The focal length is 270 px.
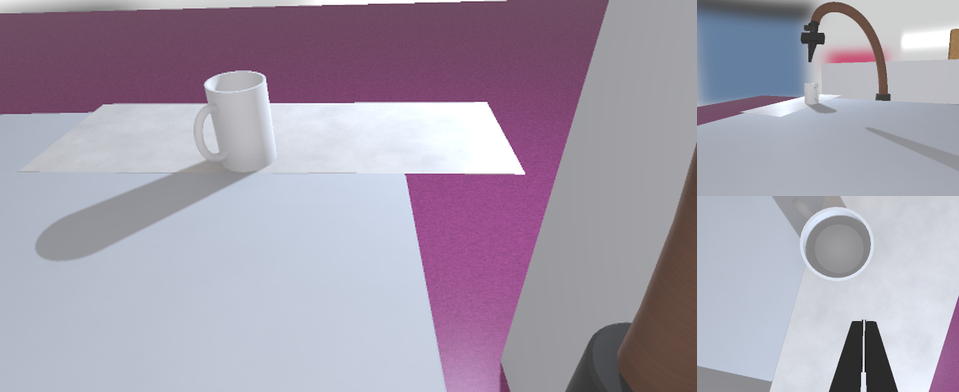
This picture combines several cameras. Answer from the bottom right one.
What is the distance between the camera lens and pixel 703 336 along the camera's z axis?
1.258 feet

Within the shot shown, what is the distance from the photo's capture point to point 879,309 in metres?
0.364

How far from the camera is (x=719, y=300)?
0.376 m

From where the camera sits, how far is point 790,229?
358mm

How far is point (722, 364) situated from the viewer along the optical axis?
38.7 cm

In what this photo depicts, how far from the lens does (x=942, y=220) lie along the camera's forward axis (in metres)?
0.343

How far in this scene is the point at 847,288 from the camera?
0.363 m

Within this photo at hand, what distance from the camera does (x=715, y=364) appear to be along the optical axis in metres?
0.388
